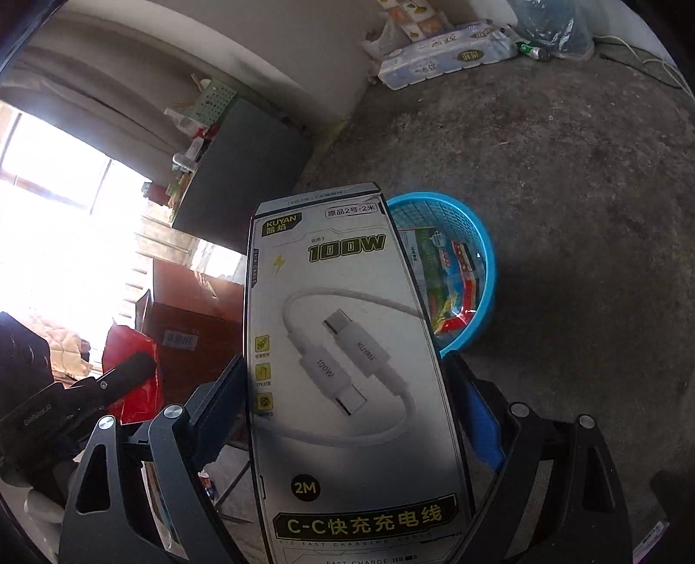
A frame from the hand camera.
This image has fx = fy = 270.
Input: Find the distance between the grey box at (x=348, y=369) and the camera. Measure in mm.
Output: roughly 96 millimeters
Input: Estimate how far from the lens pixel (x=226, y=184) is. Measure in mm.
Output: roughly 866 millimeters
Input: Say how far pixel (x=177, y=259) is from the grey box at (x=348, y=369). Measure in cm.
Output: roughly 239.8 centimeters
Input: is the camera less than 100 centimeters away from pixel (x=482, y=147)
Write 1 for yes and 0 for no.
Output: 1
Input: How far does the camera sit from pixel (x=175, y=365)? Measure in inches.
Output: roughly 24.5 inches
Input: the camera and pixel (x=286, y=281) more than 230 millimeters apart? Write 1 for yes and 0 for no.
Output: 0
